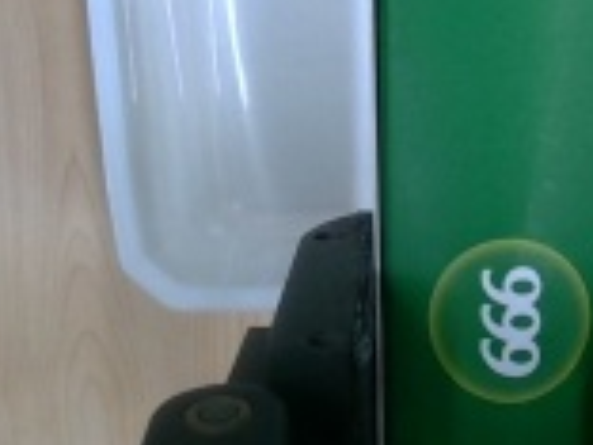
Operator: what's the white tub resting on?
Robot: The white tub is resting on a light wood-look surface.
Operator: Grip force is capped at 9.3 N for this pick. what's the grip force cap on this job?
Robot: 9.3 N
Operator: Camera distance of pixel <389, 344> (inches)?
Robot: Pixel <389, 344> sits about 3.4 inches away.
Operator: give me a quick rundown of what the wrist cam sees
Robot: A white plastic tub sits on a light wood-look surface, with a green box-like item filling the right side. A black gripper part comes up from the bottom, against the edge of the green item. The image is a bit blurry.
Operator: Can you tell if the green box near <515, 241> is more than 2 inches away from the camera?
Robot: Yep.
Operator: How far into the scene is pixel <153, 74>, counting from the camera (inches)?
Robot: Looks like 13.0 inches.
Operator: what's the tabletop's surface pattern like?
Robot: pale wood grain
